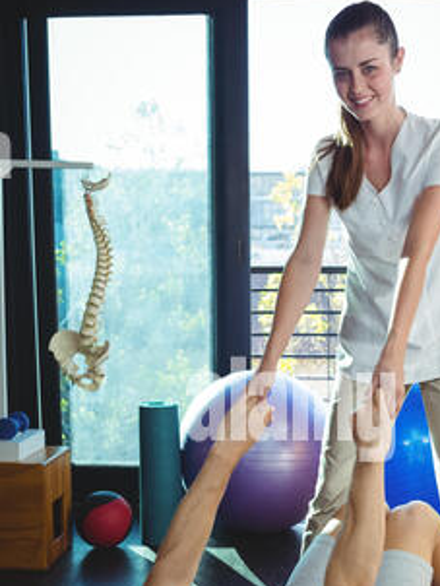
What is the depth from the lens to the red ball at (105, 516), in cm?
340.0
